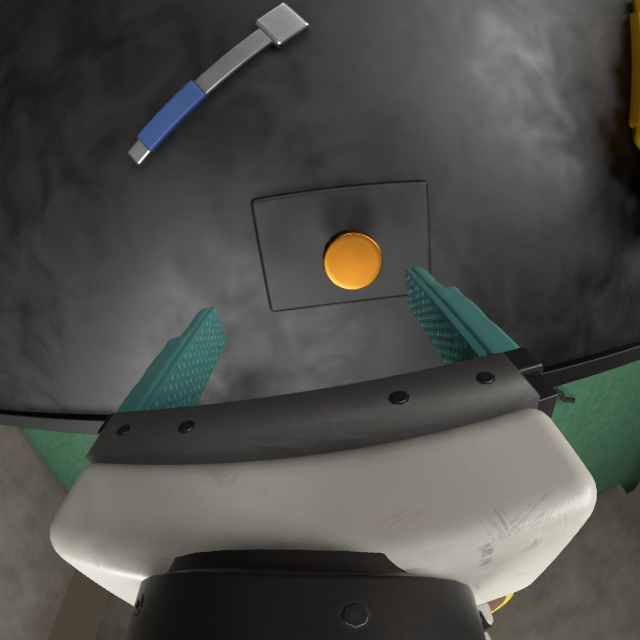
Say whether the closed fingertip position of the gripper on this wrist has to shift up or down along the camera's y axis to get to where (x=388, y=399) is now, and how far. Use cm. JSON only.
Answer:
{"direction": "down", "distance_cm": 2.5}

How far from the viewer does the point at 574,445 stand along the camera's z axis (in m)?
1.516

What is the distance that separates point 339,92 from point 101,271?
245 millimetres

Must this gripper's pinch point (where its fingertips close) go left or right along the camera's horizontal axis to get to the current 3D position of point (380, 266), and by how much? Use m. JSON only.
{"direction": "right", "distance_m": 0.041}

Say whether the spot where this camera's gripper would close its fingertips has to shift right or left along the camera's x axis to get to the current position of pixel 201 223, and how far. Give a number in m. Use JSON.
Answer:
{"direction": "left", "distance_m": 0.086}

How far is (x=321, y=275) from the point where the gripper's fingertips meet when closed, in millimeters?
61

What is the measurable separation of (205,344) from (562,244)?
11.99 inches

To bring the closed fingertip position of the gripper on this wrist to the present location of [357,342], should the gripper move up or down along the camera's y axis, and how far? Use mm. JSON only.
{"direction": "down", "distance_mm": 27}

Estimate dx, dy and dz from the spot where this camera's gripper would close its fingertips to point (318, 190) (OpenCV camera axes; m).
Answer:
(0.004, -0.083, 0.030)

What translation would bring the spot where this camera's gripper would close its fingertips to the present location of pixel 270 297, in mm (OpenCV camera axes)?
(-34, -9, 62)

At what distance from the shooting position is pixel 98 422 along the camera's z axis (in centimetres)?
30.1

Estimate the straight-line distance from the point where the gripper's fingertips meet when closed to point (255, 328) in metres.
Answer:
0.096

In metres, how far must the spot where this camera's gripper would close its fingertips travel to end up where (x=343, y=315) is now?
0.081

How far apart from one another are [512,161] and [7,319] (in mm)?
544

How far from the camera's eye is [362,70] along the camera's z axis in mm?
183

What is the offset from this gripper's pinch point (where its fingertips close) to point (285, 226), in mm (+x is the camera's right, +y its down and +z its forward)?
(-20, -59, 39)

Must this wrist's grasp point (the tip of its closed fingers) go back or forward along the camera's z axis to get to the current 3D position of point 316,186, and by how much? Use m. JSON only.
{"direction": "forward", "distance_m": 0.035}

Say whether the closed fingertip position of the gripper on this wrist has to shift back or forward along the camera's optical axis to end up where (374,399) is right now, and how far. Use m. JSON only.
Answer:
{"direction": "back", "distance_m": 0.117}

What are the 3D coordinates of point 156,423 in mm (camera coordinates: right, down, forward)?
(-42, 27, 74)

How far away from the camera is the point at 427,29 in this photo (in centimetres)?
16.5
